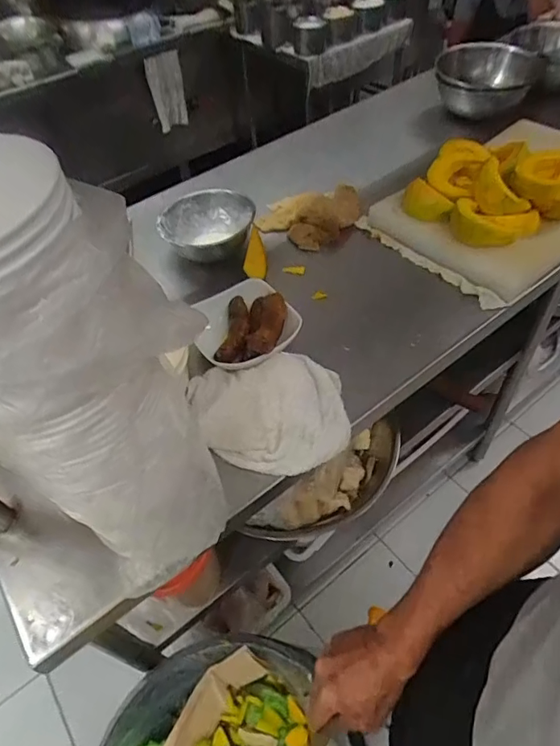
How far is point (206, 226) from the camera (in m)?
0.802
